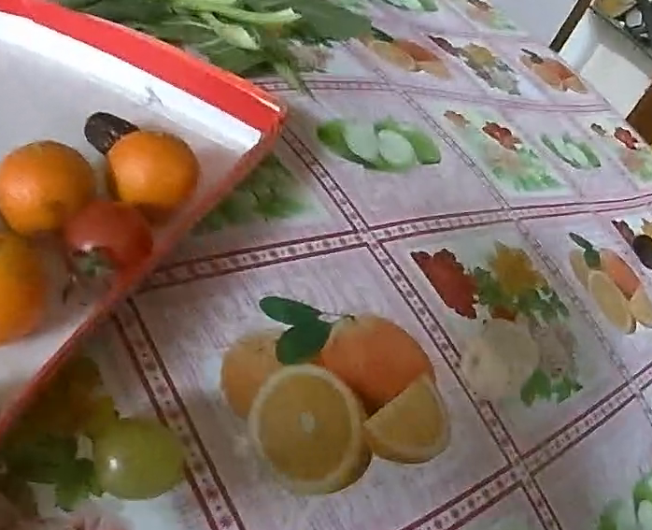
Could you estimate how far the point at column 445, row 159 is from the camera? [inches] 13.7
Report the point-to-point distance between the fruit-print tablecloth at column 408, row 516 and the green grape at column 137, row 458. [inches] 3.7
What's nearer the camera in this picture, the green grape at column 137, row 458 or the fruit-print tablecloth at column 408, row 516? green grape
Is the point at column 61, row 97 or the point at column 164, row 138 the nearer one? point at column 164, row 138
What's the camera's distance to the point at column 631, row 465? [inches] 9.7
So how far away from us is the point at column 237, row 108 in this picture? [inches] 10.5
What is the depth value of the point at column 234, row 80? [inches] 10.2
